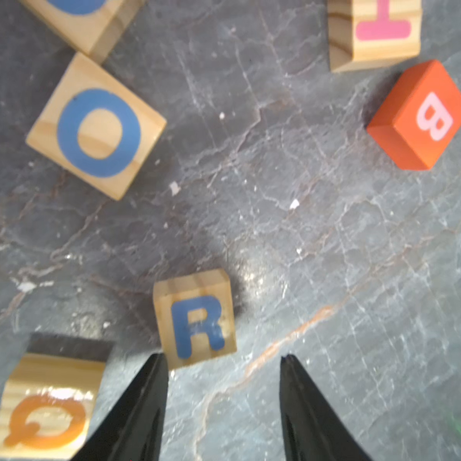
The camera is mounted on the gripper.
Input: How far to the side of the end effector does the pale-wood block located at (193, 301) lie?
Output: 0.4 in to the left to line up with the pale-wood block located at (193, 301).
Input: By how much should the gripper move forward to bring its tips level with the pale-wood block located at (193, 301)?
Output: Around 0.4 in forward.
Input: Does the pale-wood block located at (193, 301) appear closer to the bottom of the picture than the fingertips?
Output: No.
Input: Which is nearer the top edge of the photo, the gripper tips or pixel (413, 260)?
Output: Pixel (413, 260) is nearer the top of the photo than the gripper tips.
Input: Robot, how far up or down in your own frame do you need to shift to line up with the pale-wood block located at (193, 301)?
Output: 0.8 in up.
